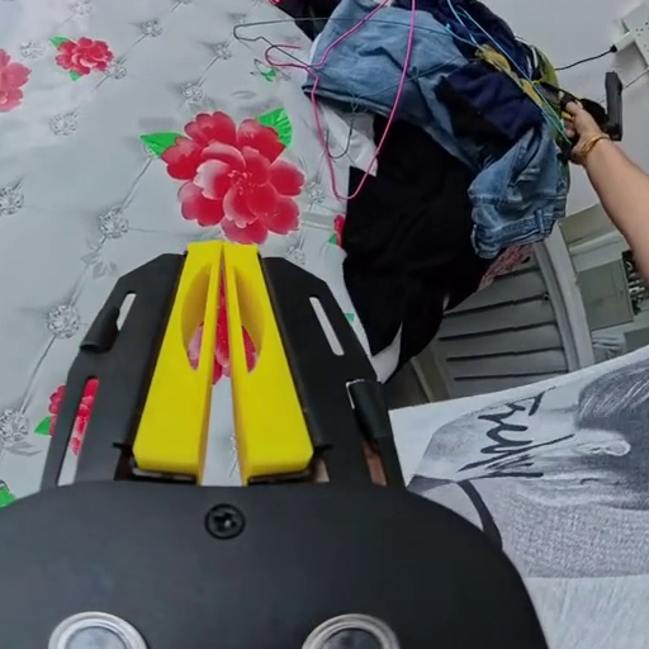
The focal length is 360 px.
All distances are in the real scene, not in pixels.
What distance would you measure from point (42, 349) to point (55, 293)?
0.056m

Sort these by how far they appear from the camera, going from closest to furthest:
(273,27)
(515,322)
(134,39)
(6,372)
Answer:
(6,372), (134,39), (273,27), (515,322)

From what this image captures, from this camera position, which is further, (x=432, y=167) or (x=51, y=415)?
(x=432, y=167)

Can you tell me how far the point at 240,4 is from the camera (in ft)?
1.524

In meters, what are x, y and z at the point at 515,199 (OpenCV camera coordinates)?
(0.321, -0.182, 0.527)

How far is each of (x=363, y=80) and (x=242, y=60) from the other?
0.200 metres

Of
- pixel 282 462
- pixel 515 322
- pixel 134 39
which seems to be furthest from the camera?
pixel 515 322

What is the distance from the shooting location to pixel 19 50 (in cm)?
23.4

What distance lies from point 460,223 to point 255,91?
38.5cm

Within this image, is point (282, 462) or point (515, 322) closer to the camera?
point (282, 462)

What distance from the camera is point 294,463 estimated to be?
70 millimetres

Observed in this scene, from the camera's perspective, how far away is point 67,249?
0.284 meters

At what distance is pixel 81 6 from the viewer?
28.3 cm

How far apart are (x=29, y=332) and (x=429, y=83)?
2.079 feet

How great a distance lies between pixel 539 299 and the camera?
3.687ft

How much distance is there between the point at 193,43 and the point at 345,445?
1.893 ft

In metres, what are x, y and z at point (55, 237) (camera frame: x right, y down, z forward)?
(-0.264, -0.077, 0.276)

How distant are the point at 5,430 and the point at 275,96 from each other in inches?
22.34

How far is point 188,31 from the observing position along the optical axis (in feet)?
1.287

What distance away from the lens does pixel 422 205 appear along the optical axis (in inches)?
21.56

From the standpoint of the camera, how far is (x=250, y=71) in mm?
453

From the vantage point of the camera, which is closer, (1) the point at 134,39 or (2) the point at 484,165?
(1) the point at 134,39

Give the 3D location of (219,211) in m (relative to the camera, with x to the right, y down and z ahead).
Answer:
(-0.122, -0.134, 0.395)
